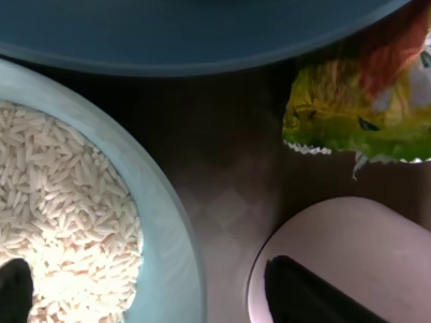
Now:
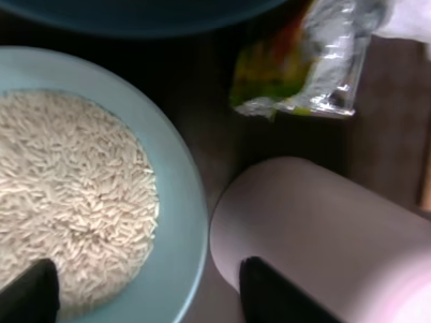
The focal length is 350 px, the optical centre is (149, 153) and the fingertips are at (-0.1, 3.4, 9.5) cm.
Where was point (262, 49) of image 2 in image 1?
[337, 72]
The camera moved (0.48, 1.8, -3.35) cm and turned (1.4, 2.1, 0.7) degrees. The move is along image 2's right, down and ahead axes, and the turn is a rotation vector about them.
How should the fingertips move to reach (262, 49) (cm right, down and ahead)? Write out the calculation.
Same point in image 1: (337, 72)
Lens distortion: small
Corrected for the turn = (337, 72) rotated by (-1.4, -2.1, -0.7) degrees = (319, 80)
Disparity in x = 319 - 262 = 57 px
Pixels from centre = 319 - 149 = 170 px
Depth = (focal length · move right - pixels from centre · move ahead) / disparity = (350 · 0.48 - 170 · (-3.35)) / 57 = (168 - (-569.5)) / 57 = 737.5 / 57 = 12.9 cm
Right of the camera = (x - centre x) · depth / focal length = (262 - 149) · 12.9 / 350 = 4.2 cm
Down from the camera = (y - centre y) · depth / focal length = (49 - 153) · 12.9 / 350 = -3.8 cm
From the fingertips = (right, down, depth) - fingertips = (4.2, -3.8, 12.9) - (-0.1, 3.4, 9.5) = (4.3, -7.2, 3.4) cm
Between the fingers? no
